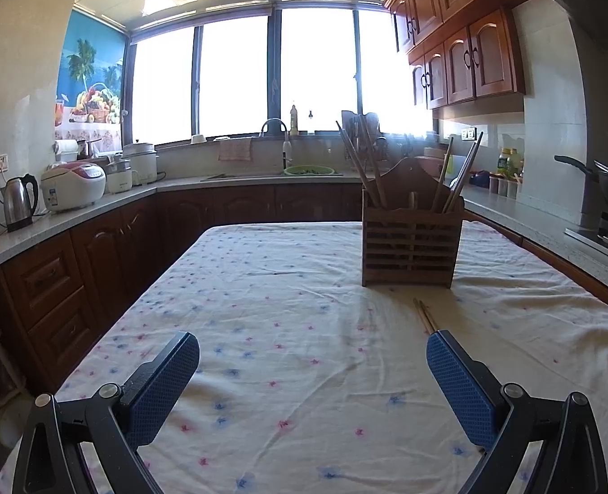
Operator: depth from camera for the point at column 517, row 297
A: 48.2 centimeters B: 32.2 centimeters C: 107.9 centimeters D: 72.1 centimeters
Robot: B
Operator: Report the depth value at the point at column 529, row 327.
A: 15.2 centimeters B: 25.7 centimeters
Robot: B
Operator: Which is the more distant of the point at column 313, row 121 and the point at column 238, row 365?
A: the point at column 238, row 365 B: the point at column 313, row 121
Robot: B
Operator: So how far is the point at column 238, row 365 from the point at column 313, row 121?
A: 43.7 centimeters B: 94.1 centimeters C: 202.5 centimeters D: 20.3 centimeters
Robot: C
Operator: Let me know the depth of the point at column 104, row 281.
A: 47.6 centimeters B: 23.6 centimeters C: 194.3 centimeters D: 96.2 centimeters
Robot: D
